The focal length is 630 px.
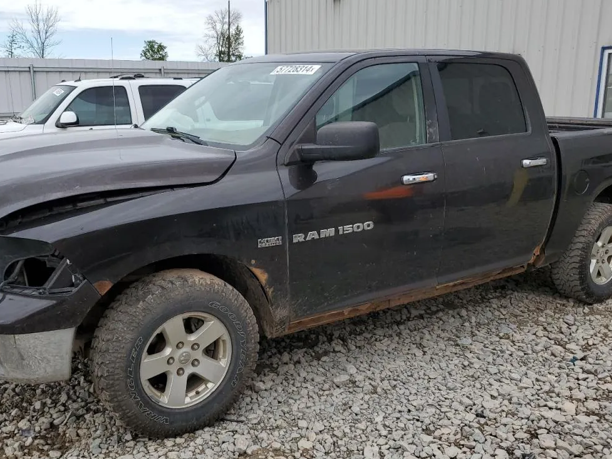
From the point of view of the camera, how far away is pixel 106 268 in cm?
282

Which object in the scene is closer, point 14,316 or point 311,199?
point 14,316

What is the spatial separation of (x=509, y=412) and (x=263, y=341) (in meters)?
1.69

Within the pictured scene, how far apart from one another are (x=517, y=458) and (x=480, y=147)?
198 centimetres

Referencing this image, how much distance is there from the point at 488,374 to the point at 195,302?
2012 mm

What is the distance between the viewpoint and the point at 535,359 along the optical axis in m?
4.23

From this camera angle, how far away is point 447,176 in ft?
13.0

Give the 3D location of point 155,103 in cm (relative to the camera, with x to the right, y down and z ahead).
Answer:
(-200, -168, 840)

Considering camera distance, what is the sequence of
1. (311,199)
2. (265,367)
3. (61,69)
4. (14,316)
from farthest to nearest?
(61,69), (265,367), (311,199), (14,316)

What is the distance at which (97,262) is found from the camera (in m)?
2.79

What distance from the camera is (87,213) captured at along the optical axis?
2.81 m

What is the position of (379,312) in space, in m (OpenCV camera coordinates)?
(0.58, 0.65, 4.99)

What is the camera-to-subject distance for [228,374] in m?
3.25

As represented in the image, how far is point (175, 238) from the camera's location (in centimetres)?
298

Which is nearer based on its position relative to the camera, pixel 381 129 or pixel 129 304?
pixel 129 304

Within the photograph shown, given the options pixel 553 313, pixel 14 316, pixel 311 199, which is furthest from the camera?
pixel 553 313

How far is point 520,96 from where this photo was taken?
4.57 meters

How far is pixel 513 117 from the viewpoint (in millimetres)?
4498

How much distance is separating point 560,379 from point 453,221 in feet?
3.86

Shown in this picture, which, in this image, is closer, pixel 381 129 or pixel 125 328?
pixel 125 328

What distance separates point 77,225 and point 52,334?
0.50 metres

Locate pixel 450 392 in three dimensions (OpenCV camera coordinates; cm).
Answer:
(85, 97, 374)

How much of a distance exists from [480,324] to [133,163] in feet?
9.76
